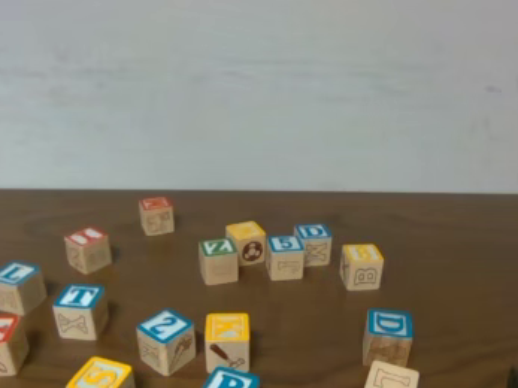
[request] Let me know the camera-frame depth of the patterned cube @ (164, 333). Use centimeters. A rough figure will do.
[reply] 33 centimeters
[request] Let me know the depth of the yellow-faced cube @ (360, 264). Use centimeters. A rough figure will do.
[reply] 43 centimeters
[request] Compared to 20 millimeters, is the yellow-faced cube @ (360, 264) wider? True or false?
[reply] true
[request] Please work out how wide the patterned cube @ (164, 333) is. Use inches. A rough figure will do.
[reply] 2 inches
